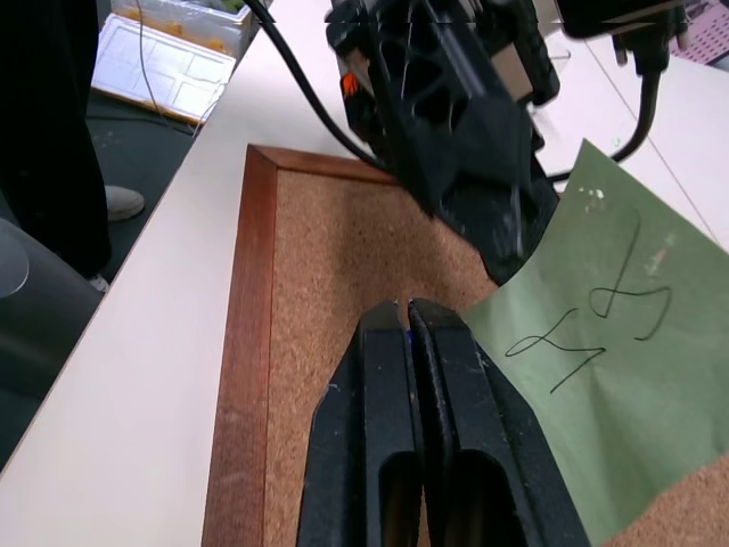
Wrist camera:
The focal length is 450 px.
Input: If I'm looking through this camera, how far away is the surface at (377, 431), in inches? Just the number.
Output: 2.4
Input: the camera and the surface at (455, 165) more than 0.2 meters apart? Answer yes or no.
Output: No.
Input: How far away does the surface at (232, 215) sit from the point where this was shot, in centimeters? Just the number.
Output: 23.1
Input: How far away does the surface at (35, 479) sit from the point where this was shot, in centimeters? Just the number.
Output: 14.2
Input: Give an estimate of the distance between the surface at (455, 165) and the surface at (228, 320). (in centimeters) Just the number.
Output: 11.7
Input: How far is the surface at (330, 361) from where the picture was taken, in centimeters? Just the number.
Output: 18.1
